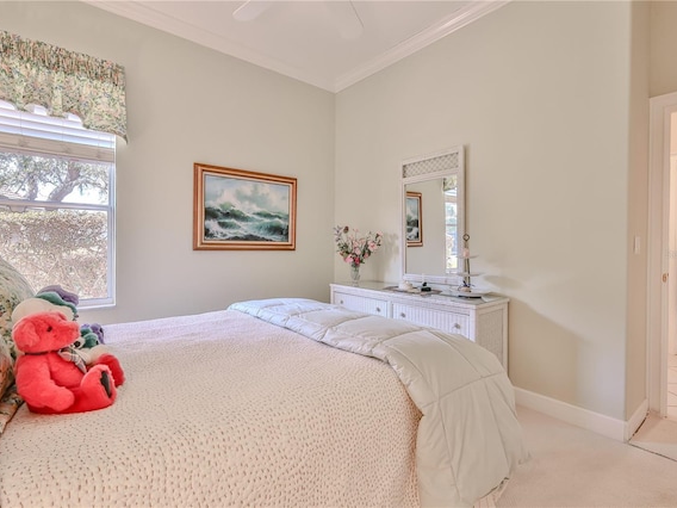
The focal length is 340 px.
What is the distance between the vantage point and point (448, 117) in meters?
2.98

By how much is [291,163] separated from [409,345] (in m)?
2.84

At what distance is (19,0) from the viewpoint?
221 centimetres

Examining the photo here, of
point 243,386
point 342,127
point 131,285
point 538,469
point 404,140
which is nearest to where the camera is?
point 243,386

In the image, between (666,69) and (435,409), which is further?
(666,69)

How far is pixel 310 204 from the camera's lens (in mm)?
3869

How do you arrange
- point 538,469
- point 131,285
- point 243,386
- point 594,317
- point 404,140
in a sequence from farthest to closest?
point 404,140 > point 131,285 > point 594,317 > point 538,469 > point 243,386

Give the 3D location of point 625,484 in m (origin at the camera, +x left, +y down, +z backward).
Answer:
(-1.41, 1.14, -1.71)

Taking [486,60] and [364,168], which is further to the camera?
[364,168]

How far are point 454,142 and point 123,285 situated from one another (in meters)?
2.99

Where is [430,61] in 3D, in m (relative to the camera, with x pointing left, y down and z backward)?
(-0.84, -1.76, -3.12)

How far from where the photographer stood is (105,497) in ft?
2.16

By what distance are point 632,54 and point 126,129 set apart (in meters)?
3.50

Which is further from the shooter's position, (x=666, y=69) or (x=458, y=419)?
(x=666, y=69)

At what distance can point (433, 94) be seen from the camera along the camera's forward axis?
10.2ft

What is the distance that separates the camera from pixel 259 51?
3.32 metres

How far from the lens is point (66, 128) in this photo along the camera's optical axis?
7.89 ft

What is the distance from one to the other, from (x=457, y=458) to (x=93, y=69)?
10.6ft

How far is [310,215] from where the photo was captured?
3867 mm

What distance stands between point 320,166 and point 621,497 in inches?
140

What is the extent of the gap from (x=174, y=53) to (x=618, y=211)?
3.54 metres

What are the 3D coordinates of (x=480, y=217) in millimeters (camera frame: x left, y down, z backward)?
(-1150, -295, -2781)

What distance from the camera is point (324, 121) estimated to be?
4000 millimetres
